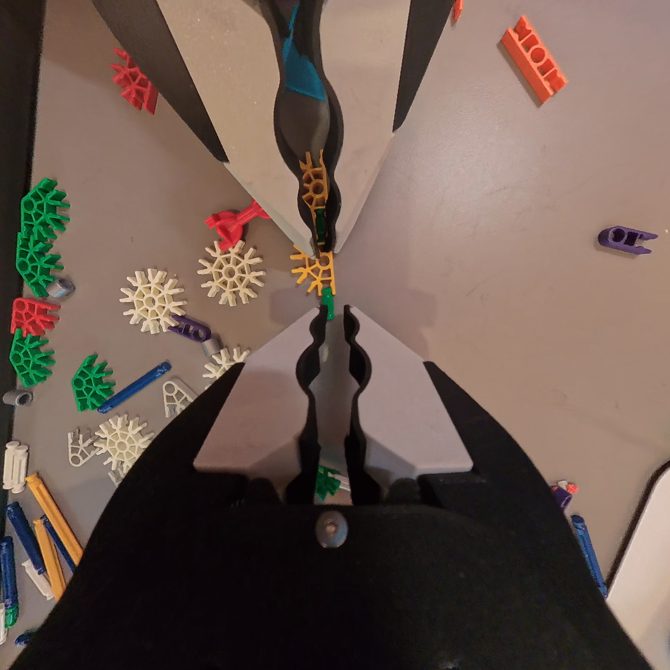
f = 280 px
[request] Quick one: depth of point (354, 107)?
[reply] About 0.09 m
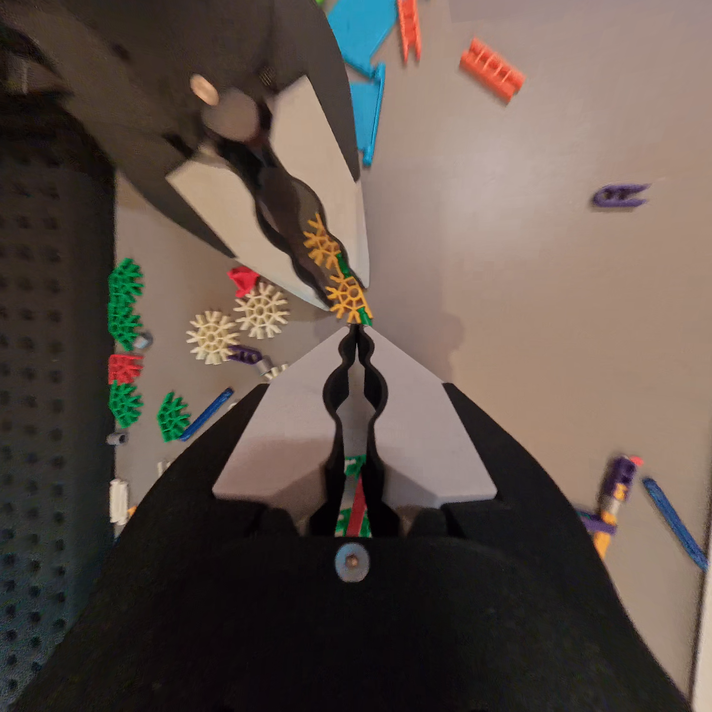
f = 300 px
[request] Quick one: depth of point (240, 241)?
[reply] About 0.15 m
